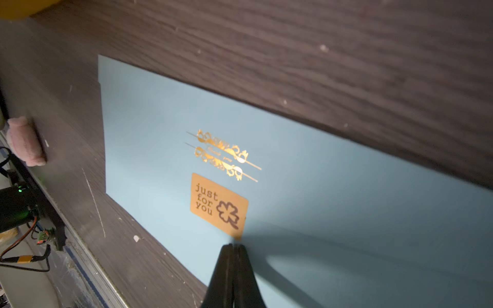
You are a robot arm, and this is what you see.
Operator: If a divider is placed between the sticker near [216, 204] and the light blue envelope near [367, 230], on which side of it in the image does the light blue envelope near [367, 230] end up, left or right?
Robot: Right
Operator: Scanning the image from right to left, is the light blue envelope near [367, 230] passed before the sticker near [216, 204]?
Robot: Yes
